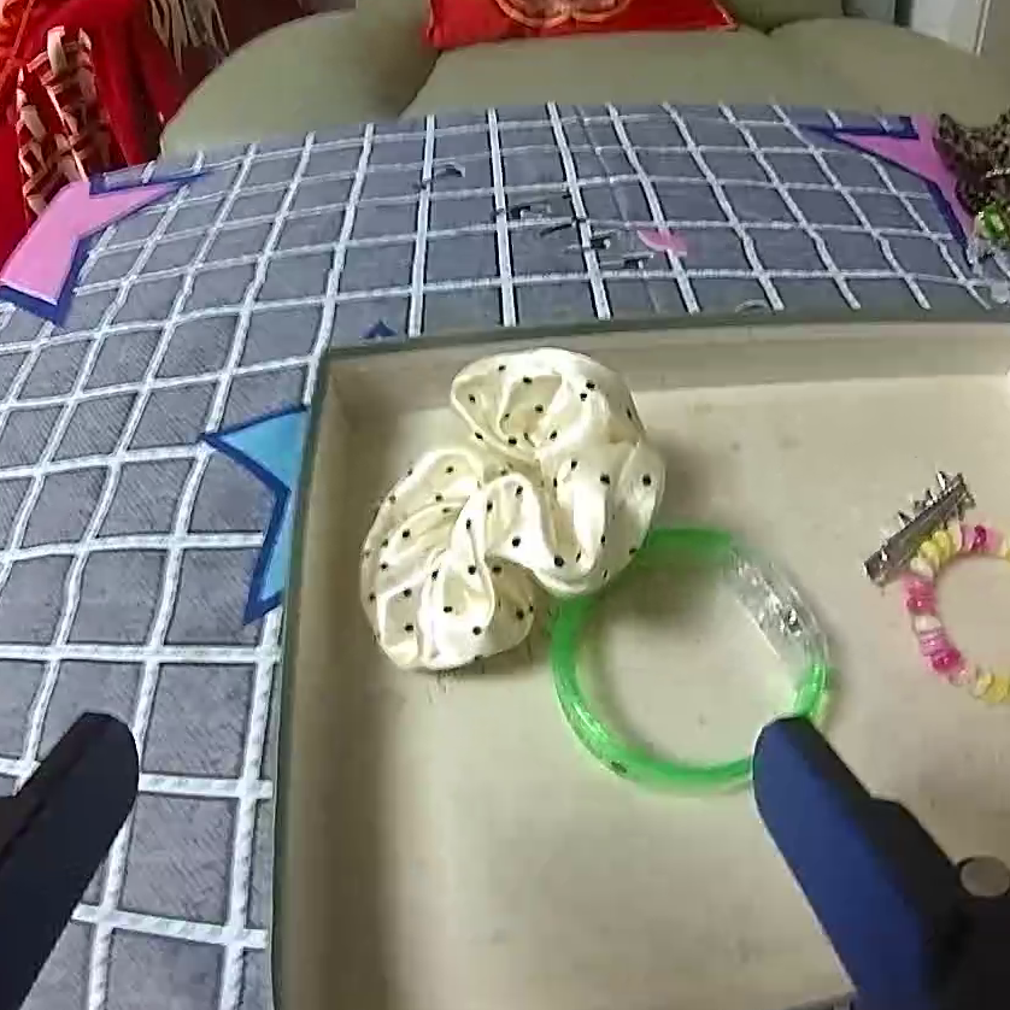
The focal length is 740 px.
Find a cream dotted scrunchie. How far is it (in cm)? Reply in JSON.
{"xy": [499, 521], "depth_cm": 18.0}
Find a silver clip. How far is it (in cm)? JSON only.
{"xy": [949, 499], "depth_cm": 21.1}
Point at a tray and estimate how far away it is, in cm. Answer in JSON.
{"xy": [473, 891], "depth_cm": 16.9}
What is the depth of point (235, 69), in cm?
68.6
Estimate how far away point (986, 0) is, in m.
0.715
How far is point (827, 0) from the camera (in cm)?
86.1
